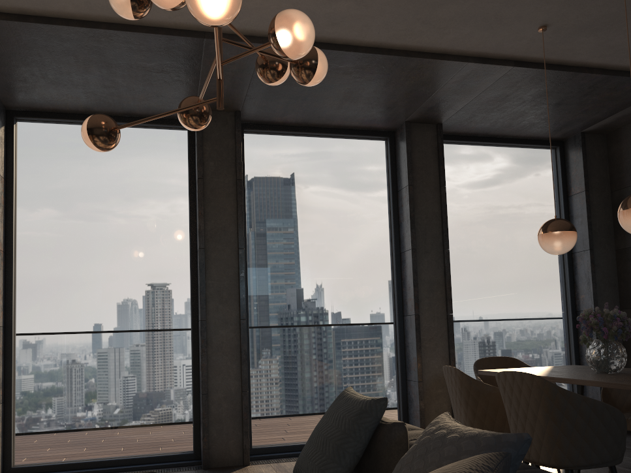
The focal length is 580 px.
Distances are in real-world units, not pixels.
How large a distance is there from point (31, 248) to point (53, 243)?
0.58ft

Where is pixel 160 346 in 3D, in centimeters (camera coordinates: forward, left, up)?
(486, 133, -94)

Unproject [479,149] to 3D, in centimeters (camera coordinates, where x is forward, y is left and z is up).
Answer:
(599, -167, 88)

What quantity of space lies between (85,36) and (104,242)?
1746mm

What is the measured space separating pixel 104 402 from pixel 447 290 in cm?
317

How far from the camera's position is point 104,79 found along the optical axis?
4423 millimetres

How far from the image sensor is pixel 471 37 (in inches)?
163

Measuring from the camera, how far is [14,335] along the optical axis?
4.60m

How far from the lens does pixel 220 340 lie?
15.5ft

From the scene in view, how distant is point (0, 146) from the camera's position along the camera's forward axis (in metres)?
4.66

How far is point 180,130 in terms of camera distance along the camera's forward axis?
5.25m

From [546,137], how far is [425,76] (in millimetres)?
2169

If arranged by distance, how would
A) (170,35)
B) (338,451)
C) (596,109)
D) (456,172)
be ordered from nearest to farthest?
1. (338,451)
2. (170,35)
3. (596,109)
4. (456,172)

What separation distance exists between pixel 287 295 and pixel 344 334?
65 centimetres

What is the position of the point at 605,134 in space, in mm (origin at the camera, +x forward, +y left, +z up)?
(6084, -2982, 1040)

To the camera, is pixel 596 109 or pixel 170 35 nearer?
pixel 170 35

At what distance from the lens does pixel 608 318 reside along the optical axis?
324 centimetres

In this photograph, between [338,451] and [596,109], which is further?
[596,109]

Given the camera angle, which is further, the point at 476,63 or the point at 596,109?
the point at 596,109

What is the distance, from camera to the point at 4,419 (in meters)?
4.43

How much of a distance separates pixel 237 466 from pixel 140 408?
958 mm

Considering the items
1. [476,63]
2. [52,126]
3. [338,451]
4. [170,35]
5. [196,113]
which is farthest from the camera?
[52,126]

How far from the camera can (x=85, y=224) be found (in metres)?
4.89
